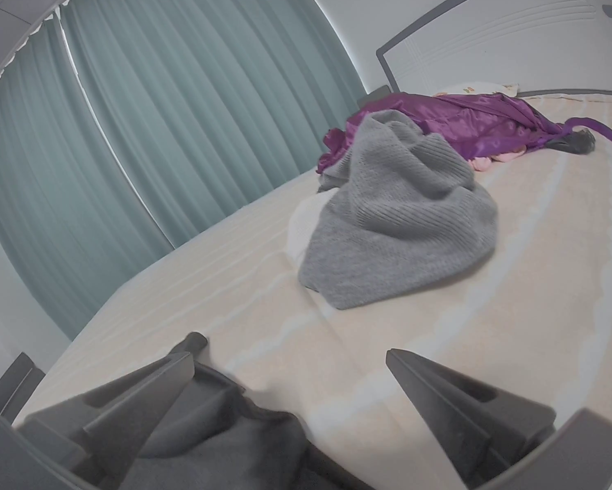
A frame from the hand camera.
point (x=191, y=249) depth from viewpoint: 26.9 inches
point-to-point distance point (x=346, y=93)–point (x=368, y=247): 63.5 inches
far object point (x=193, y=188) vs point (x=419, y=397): Point (x=193, y=188)
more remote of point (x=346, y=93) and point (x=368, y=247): Point (x=346, y=93)
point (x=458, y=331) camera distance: 3.9 inches
